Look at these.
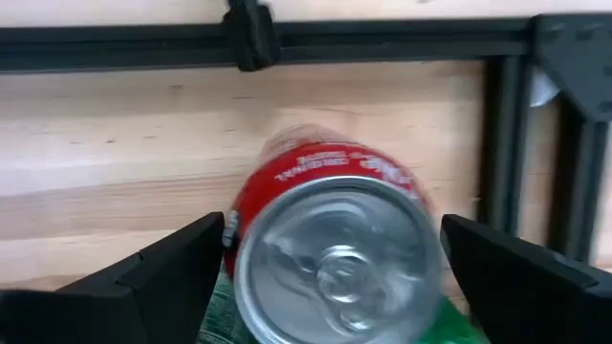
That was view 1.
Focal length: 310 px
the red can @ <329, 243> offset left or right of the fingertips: left by 0.2 inches
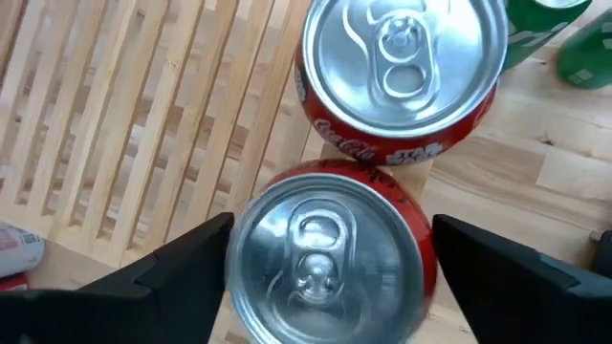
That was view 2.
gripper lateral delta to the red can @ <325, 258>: left by 0.3 inches
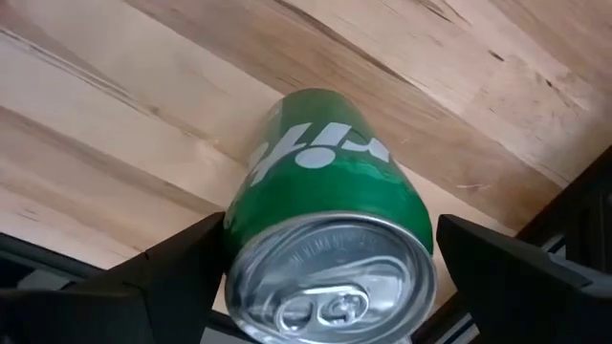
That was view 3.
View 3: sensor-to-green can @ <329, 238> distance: 3.0 inches
